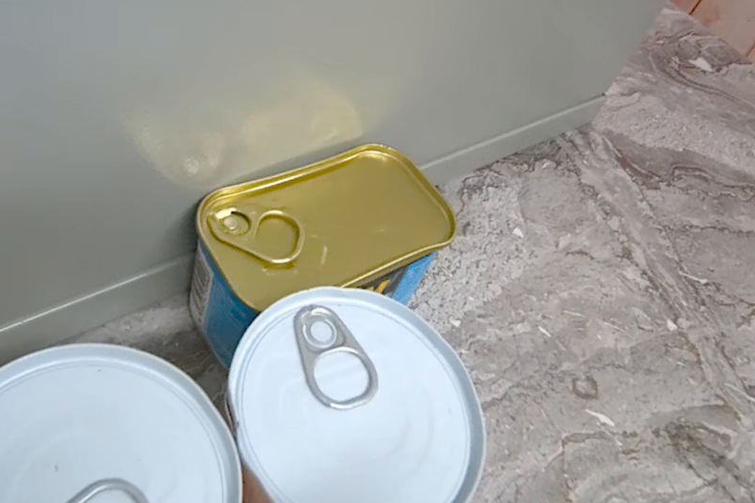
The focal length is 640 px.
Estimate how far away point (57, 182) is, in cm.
18.4
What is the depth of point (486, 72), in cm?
29.5
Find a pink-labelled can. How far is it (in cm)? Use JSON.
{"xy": [352, 396], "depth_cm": 18.4}
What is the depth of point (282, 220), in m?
0.234
